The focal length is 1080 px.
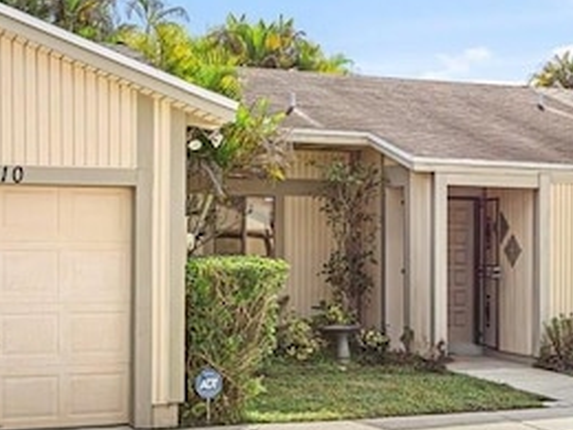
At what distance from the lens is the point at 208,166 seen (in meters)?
12.5

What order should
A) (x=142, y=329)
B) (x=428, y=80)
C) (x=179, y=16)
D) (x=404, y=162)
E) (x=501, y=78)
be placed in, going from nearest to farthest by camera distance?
(x=142, y=329) < (x=404, y=162) < (x=428, y=80) < (x=179, y=16) < (x=501, y=78)

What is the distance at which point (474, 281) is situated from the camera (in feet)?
52.9

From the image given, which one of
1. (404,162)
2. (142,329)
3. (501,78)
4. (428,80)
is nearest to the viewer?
(142,329)

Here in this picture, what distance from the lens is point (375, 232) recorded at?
15.3m

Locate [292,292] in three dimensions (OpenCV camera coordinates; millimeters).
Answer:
(82, 1104, 15423)

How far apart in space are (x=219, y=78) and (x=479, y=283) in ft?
19.0

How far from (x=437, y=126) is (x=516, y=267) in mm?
2545

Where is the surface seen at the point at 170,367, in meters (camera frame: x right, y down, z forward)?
(-1.04, 1.38, 9.75)

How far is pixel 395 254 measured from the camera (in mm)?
14776

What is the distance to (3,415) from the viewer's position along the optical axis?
951cm

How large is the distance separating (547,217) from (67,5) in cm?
1436

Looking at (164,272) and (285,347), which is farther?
(285,347)

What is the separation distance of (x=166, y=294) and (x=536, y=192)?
6.54 metres

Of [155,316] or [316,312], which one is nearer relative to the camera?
[155,316]

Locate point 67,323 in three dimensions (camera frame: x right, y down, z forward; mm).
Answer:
(-1957, 968, 9706)

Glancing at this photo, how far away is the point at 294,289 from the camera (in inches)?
608

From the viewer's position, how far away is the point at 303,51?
94.9 ft

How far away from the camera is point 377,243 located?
15.2 metres

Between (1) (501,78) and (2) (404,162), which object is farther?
(1) (501,78)

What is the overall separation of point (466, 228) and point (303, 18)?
14.5m

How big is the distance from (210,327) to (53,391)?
1506 mm

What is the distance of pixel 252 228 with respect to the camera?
15244 mm
